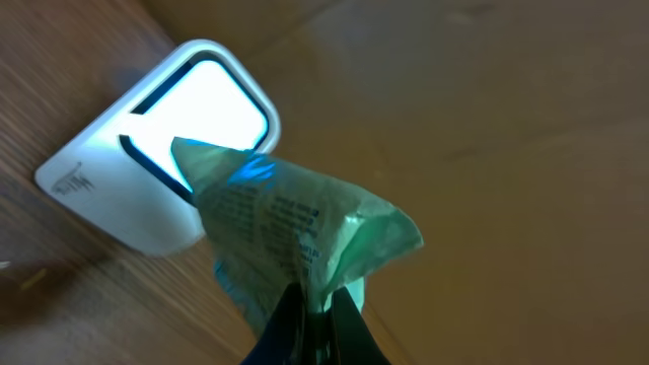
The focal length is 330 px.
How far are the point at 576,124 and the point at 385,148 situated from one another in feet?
0.453

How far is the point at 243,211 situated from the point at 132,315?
173mm

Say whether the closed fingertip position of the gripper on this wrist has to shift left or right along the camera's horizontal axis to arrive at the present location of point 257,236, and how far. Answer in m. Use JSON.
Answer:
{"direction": "left", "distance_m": 0.020}

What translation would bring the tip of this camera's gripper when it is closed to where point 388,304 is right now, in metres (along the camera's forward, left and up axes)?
(0.349, -0.091, -0.133)

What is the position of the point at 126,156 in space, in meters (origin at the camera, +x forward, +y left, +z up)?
(0.181, 0.108, 0.013)

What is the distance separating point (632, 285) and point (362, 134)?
276 mm

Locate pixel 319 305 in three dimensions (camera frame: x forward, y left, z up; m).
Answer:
(0.080, 0.000, -0.031)

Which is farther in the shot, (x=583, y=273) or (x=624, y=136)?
(x=583, y=273)

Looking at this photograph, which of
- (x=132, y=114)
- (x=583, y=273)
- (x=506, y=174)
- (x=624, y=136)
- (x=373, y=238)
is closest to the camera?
(x=373, y=238)

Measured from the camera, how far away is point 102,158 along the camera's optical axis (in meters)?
0.177

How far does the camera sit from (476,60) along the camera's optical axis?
8.78 inches

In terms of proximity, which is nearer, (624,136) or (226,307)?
(624,136)

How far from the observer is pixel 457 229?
32.2cm

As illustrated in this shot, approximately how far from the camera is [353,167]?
1.055 feet

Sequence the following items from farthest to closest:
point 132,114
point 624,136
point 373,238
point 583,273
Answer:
point 583,273 > point 624,136 > point 132,114 > point 373,238

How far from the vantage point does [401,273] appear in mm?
396

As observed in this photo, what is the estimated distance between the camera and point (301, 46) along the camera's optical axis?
263mm

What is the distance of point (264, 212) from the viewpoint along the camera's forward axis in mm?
103

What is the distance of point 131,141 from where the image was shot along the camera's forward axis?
0.597 ft

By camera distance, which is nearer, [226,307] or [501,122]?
[501,122]

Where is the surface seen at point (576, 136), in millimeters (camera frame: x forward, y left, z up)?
(230, -180, 31)

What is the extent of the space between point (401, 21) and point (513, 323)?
0.359 meters

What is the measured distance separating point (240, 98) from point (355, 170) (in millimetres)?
141

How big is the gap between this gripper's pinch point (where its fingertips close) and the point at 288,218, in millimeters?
26

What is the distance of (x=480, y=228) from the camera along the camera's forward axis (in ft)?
1.022

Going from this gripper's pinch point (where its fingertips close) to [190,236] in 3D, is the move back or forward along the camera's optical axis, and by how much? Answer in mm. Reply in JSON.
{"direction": "forward", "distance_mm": 114}

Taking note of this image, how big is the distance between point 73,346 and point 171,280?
0.068 meters
